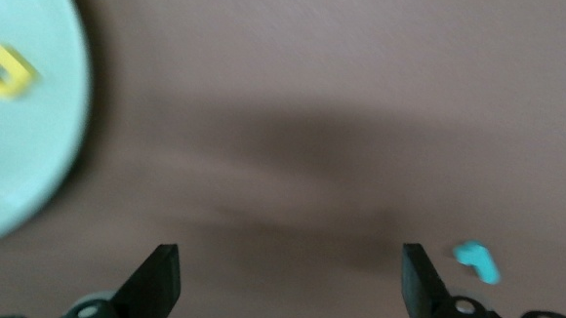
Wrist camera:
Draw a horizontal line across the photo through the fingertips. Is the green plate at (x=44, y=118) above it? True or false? true
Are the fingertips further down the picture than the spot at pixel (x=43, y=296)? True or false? false
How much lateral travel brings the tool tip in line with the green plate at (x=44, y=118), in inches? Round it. 5 in left
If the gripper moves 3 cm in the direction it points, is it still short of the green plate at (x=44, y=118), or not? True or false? true
